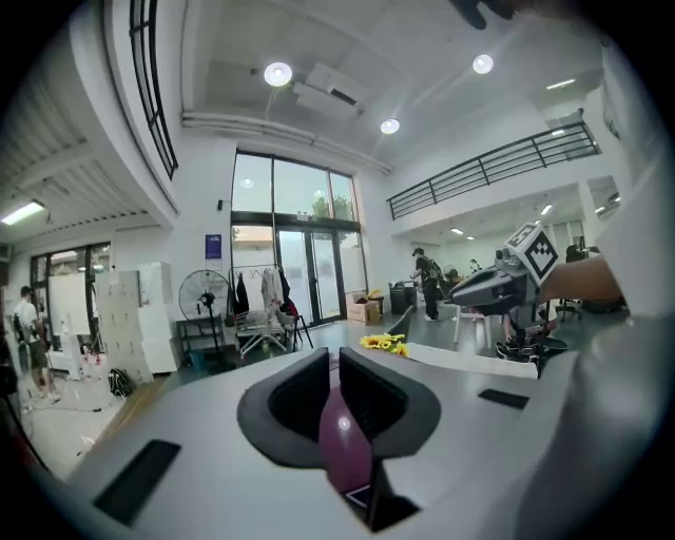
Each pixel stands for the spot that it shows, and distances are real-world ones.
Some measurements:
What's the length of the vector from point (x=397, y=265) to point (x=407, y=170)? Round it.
3.3m
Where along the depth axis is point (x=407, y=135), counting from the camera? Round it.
3.9m
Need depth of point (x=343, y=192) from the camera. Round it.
4.8m
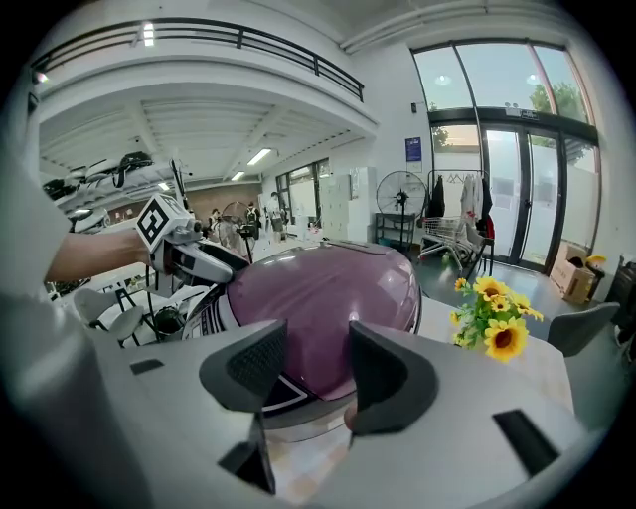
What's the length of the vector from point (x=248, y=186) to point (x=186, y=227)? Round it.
6.8m
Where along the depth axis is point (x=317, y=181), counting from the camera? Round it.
4.6m
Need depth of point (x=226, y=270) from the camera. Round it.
0.2m
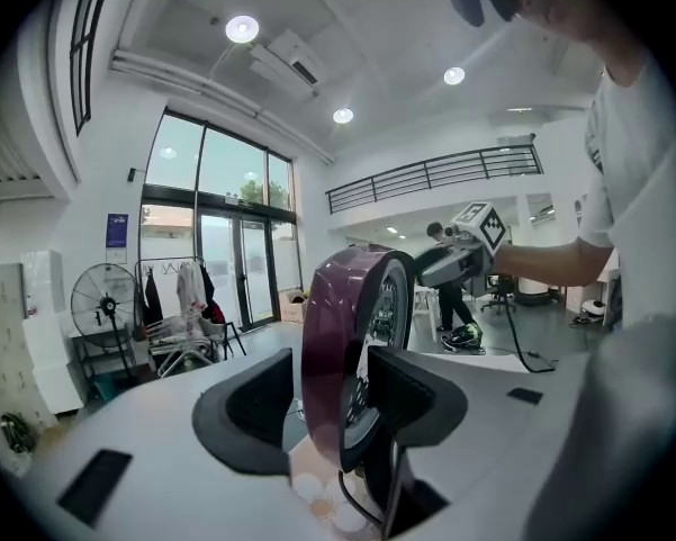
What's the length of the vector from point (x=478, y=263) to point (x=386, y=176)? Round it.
5.2m
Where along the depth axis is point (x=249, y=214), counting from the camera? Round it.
3.3m
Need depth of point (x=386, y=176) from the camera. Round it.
4.5m
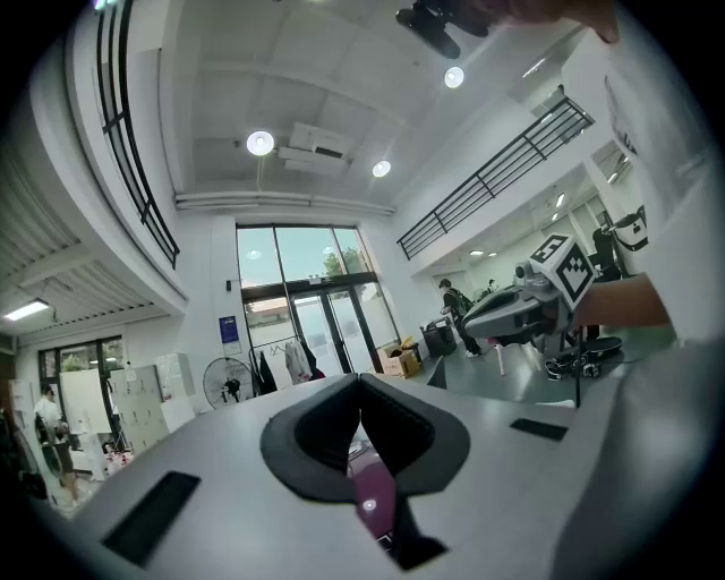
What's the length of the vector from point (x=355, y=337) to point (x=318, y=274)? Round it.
1.8m
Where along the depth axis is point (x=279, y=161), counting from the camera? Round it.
3.5m
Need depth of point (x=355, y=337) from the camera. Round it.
4.1m
